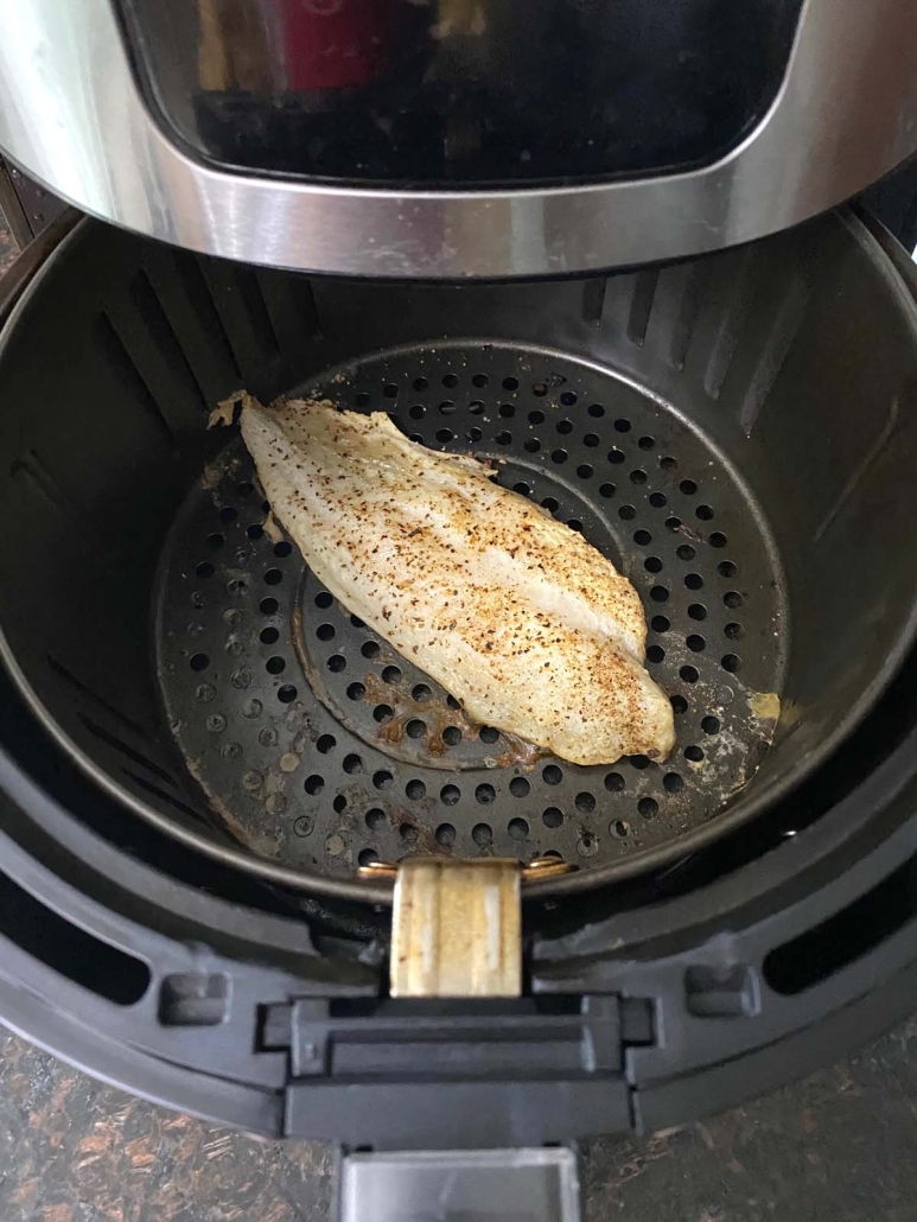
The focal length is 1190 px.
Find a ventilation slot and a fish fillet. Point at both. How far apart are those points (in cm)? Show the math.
Ventilation slot: at (166, 338), depth: about 34.9 cm
Fish fillet: at (466, 581), depth: about 34.7 cm
Difference in the image plane: about 11.3 cm
Depth difference = 34.9 - 34.7 = 0.2 cm
Total distance = sqrt(difference in the image plane^2 + depth difference^2) = sqrt(11.3^2 + 0.2^2) = 11.3 cm
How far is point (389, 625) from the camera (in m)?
0.343
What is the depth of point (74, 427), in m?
0.322
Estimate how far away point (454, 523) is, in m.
0.354
